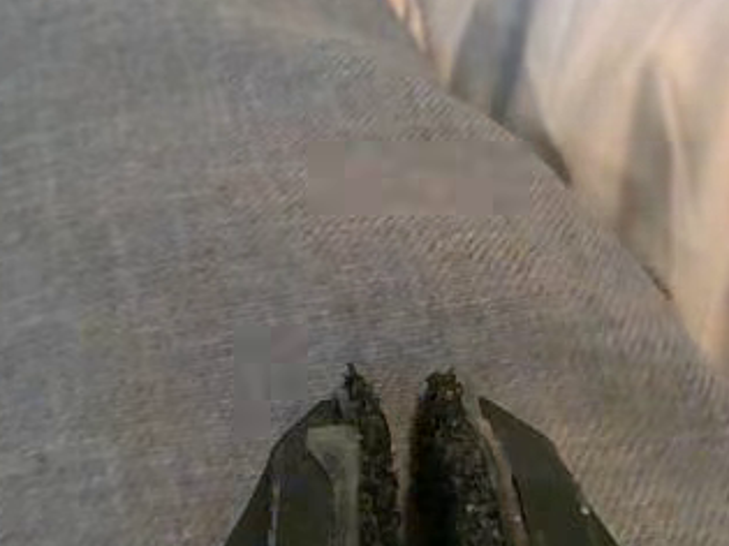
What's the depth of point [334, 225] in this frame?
133mm.

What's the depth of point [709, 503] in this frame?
114mm.

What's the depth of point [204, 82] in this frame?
161mm.

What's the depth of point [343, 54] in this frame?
170mm.

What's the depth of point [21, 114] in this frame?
158mm.

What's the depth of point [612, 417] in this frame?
119mm.

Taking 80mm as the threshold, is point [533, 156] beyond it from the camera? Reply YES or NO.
YES.

